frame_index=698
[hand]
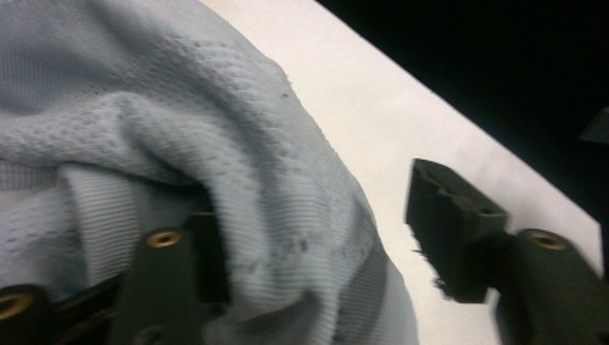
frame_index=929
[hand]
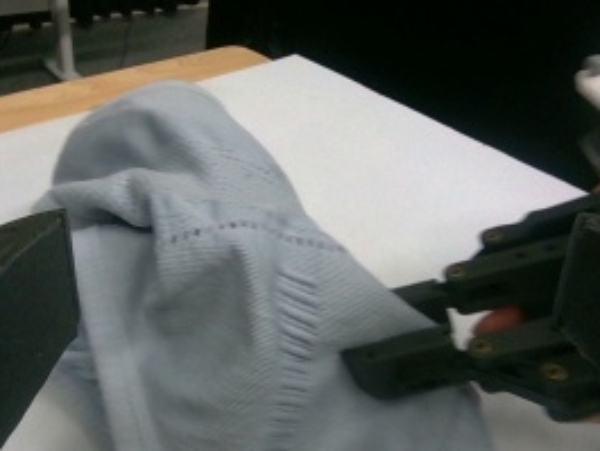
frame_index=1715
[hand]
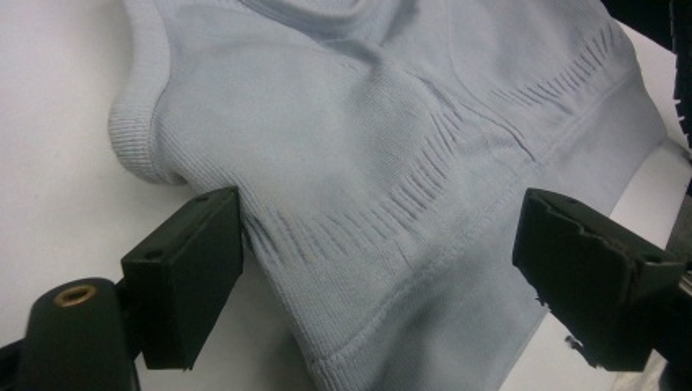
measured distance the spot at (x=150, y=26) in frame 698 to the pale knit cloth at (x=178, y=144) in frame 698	0.034 metres
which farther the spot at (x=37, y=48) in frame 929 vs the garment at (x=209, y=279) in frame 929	the spot at (x=37, y=48) in frame 929
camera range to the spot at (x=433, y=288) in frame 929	0.195 metres
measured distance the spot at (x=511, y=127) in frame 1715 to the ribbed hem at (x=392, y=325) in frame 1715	0.147 metres
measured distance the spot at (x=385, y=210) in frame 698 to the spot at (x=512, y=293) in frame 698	0.184 metres
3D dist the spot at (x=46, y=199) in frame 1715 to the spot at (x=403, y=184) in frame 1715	0.151 metres
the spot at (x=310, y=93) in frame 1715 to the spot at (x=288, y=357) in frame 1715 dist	0.122 metres
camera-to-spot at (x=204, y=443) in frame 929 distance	0.164 metres
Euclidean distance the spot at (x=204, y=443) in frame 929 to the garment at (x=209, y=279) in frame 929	0.054 metres
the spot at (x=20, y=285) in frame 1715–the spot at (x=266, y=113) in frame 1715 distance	0.112 metres
